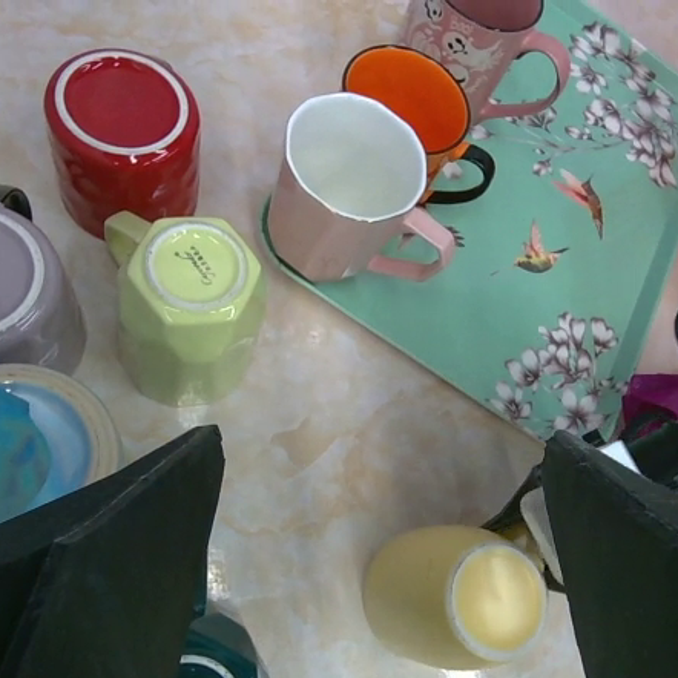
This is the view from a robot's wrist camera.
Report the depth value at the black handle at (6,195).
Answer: Approx. 32.2cm
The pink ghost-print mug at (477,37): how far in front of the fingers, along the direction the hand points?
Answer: Approx. 34.2cm
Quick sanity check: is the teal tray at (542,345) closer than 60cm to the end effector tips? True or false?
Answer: True
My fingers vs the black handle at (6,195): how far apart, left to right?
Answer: 20.2cm to the left
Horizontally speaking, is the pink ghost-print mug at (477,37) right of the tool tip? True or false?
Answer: True
